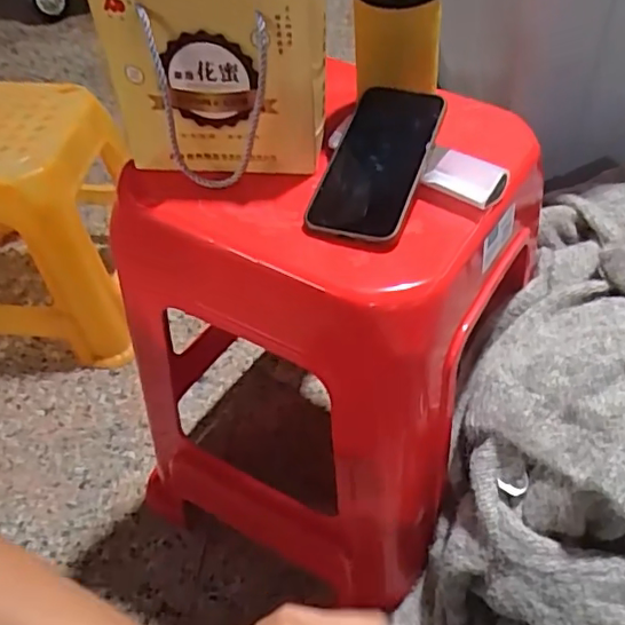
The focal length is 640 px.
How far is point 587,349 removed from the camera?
547mm

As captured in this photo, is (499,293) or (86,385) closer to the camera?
(499,293)

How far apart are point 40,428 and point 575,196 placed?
0.79 metres

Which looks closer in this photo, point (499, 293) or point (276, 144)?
point (276, 144)

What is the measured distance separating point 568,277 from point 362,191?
0.922 feet

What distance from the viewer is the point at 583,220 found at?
0.71 m

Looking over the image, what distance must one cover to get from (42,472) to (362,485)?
1.657ft

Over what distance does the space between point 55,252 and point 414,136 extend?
57.5 centimetres

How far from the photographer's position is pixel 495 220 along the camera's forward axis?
0.51 metres

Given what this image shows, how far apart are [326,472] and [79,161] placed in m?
0.51

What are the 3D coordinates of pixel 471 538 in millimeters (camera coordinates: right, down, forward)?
(146, 206, 560)

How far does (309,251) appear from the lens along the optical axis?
48.4 centimetres

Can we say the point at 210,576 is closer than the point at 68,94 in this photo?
Yes

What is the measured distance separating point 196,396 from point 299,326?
1.717ft

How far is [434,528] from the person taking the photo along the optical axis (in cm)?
65.2

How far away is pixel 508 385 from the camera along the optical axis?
56.8 centimetres

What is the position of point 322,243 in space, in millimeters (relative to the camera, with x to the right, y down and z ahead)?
(10, -51, 485)

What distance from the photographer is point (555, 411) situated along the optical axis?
532mm

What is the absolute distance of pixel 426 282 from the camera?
45.9 centimetres

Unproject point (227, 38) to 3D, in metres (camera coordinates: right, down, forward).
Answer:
(-0.055, -0.189, 0.460)

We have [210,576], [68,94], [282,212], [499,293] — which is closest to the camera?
[282,212]

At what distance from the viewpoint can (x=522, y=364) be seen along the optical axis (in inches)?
22.67

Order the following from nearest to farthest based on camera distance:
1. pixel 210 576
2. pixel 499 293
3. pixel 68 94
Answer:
1. pixel 499 293
2. pixel 210 576
3. pixel 68 94
